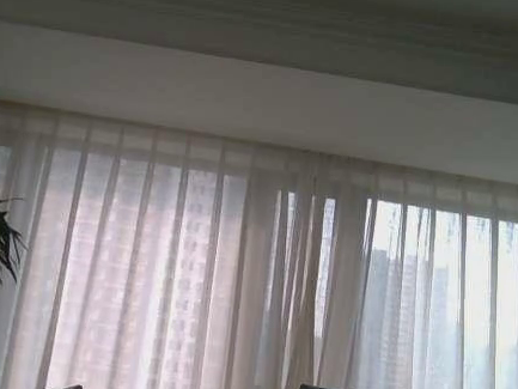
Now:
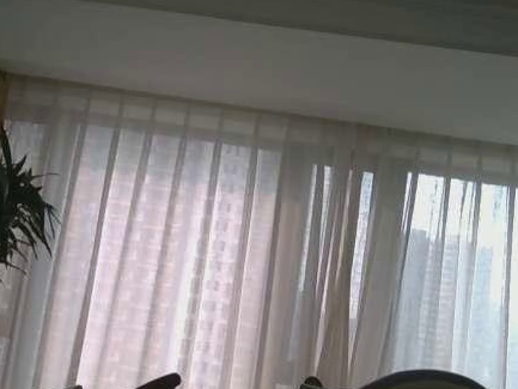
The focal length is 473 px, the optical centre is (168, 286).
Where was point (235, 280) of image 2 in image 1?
[202, 300]
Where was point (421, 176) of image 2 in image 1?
[380, 203]
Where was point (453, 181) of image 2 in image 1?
[410, 208]
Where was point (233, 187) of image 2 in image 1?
[201, 209]
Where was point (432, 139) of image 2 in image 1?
[389, 168]
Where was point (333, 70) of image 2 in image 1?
[295, 102]
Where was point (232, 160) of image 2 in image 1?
[199, 185]
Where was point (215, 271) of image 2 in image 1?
[184, 290]
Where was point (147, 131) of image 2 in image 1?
[115, 155]
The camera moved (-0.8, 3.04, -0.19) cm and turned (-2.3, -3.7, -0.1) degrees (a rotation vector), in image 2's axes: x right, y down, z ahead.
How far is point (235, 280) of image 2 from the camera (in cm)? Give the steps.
In image 1: (202, 300)
Lens distortion: small
With the camera's turn undone = (202, 300) rotated by (2.3, 3.7, 0.1) degrees = (233, 281)
Shift in x = 233 − 235 = -2 px, too small to triangulate
Depth ≈ 250.3 cm
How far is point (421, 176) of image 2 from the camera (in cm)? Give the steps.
In image 1: (380, 203)
Lens distortion: small
With the camera's turn undone = (380, 203) rotated by (2.3, 3.7, 0.1) degrees = (420, 181)
Shift in y = 181 − 176 = 5 px, too small to triangulate
Depth ≈ 256.8 cm
